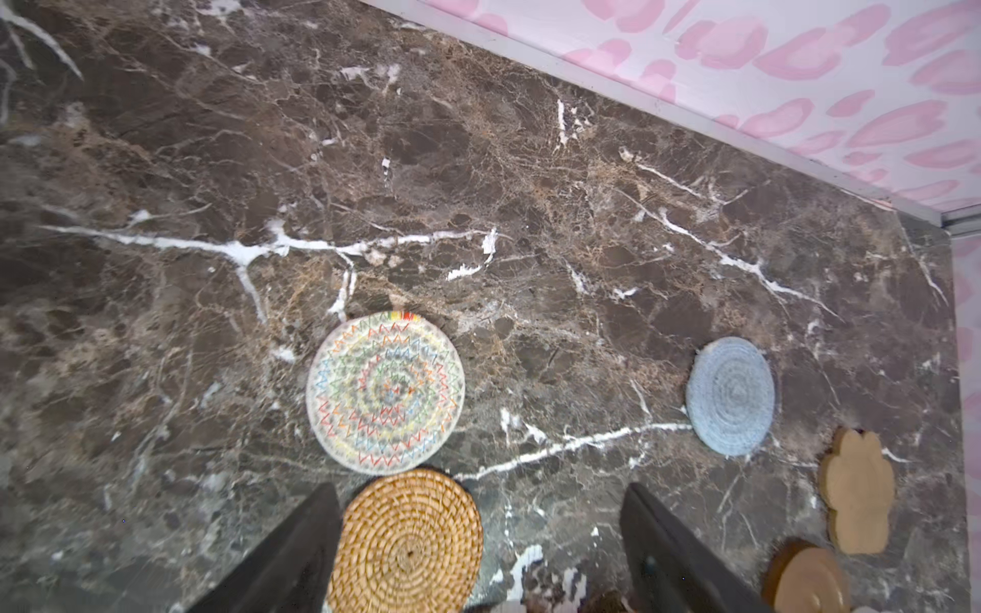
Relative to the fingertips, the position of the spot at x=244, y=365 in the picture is higher.
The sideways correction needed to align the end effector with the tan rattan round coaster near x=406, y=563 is 47mm to the left.
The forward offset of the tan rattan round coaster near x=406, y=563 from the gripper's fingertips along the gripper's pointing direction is 76mm.
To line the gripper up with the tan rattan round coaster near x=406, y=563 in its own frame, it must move 166mm down.
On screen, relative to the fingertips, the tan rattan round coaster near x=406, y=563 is lower.
